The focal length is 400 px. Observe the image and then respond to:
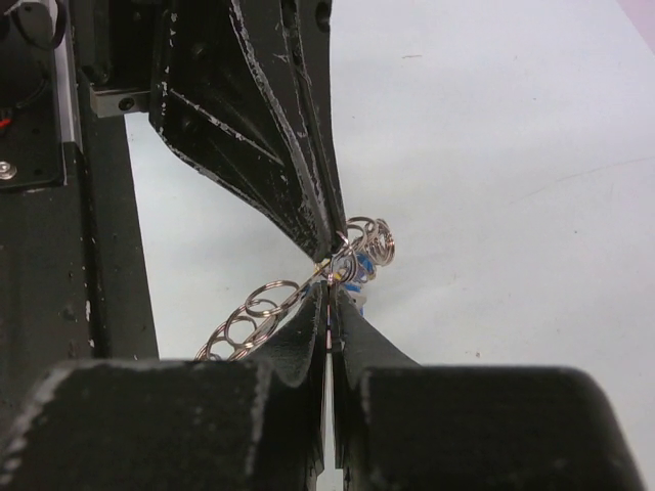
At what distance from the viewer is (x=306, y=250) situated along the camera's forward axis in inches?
5.86

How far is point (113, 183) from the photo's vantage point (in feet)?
1.109

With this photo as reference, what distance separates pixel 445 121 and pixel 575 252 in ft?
0.625

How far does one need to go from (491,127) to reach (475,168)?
6.5 cm

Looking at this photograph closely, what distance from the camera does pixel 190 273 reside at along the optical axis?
31.8 cm

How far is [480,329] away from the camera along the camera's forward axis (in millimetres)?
348

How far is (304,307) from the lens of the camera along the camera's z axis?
0.384 feet

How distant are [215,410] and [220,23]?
0.128 metres

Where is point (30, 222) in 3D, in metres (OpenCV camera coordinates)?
(-0.233, -0.020, 0.305)

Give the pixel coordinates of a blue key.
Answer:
[355,274]

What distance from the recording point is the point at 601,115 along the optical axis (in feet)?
1.607

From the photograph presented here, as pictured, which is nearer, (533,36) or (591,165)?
(591,165)

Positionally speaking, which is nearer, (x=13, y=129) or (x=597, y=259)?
(x=13, y=129)

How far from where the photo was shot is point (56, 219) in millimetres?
310

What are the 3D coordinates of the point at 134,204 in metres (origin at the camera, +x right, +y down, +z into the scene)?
(-0.166, -0.037, 0.334)

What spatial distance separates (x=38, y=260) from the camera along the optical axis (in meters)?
0.296

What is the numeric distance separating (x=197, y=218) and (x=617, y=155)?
477mm
